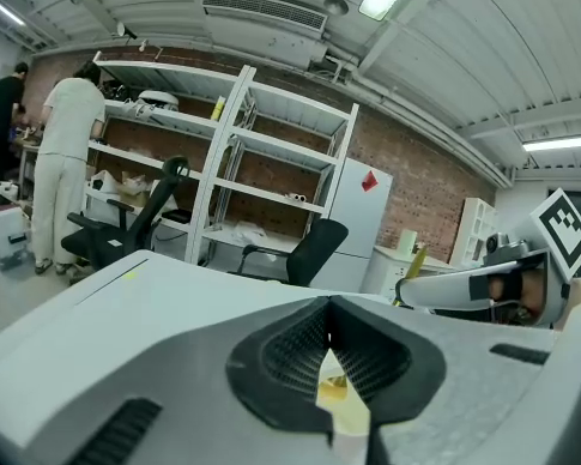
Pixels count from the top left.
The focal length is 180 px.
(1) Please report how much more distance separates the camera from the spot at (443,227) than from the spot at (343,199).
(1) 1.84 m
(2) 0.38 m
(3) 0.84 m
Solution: (3)
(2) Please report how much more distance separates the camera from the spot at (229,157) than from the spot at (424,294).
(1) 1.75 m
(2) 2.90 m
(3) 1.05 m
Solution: (1)
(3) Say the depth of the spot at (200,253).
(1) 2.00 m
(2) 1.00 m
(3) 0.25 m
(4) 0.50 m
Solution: (1)
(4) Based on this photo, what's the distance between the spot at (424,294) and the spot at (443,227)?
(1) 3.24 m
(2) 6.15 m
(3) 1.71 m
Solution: (1)
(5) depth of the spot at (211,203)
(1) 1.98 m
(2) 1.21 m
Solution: (1)
